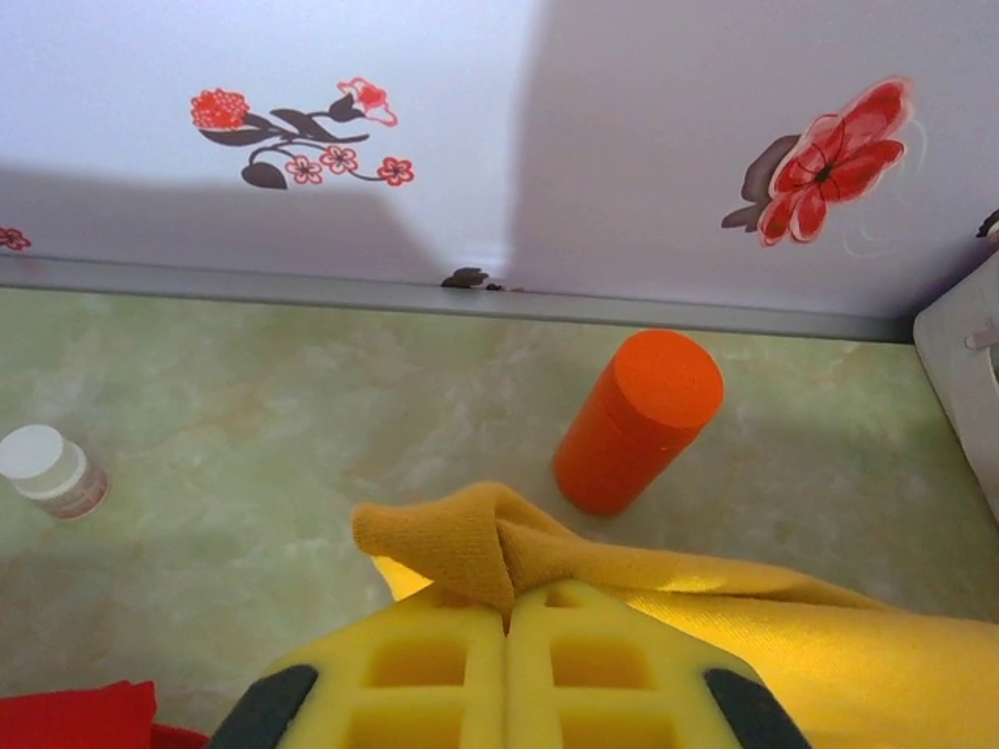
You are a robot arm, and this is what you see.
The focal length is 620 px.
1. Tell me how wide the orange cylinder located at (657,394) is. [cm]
Around 4.7 centimetres across.
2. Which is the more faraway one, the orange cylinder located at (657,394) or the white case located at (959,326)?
The white case, by depth.
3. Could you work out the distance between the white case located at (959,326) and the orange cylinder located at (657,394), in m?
Around 0.301 metres.
